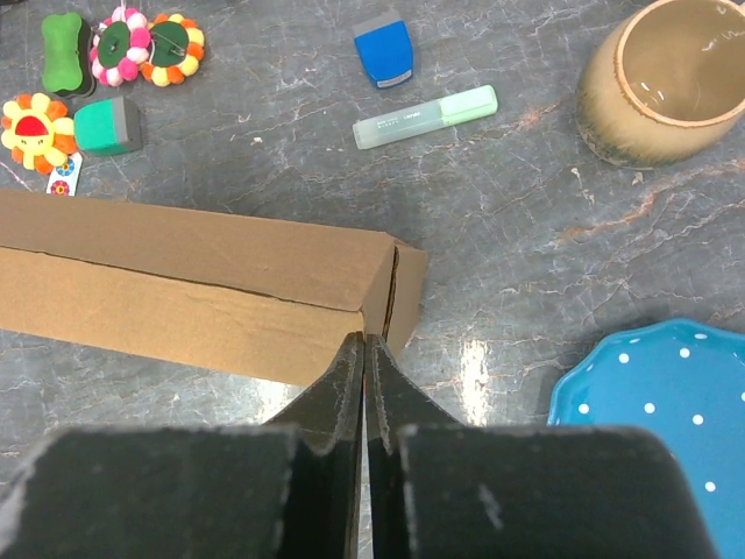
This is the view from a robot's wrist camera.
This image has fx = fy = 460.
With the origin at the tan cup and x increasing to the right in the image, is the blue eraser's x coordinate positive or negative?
negative
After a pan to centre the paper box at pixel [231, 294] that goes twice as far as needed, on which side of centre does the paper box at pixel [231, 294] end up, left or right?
right
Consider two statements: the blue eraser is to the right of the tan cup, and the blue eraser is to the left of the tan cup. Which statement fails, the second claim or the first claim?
the first claim
